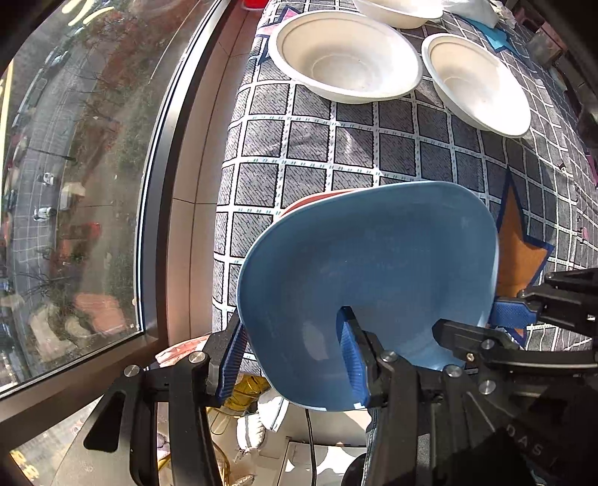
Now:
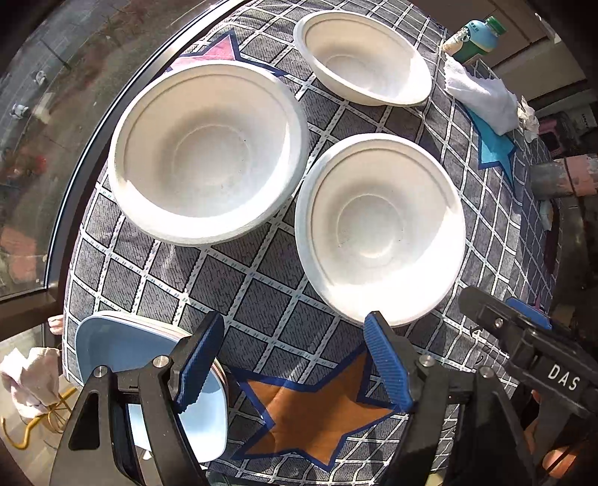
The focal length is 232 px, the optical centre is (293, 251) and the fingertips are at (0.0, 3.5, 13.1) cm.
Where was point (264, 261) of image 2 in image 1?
[420, 127]
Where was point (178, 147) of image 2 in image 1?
[312, 71]
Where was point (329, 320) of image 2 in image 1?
[480, 162]
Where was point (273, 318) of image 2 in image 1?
[447, 168]
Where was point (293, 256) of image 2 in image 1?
[435, 121]
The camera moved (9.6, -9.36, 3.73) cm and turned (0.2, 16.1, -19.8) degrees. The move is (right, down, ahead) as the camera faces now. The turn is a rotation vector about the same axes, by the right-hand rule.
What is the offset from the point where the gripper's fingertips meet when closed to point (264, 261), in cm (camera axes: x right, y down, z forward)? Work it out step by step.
Match in image 1: (420, 127)
Lens distortion: too large to triangulate
Depth ≈ 18.7 cm
Right of the camera = (x − centre x) × depth / focal length = (264 − 293) × 18.7 / 232 = -2.3 cm
Down from the camera = (y − centre y) × depth / focal length = (261 − 251) × 18.7 / 232 = 0.8 cm
Offset = (right, down, depth) − fingertips = (-2.3, 0.8, 18.7) − (0.0, 3.5, 13.1) = (-2.3, -2.7, 5.6) cm
Between the fingers? no
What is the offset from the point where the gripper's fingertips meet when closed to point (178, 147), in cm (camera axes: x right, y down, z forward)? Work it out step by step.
Match in image 1: (312, 71)
Lens distortion: too large to triangulate
Depth ≈ 16.0 cm
Right of the camera ≈ -9.4 cm
Down from the camera ≈ -8.5 cm
Offset = (right, down, depth) − fingertips = (-9.4, -8.5, 16.0) − (0.0, 3.5, 13.1) = (-9.4, -12.0, 2.9) cm
Between the fingers? no
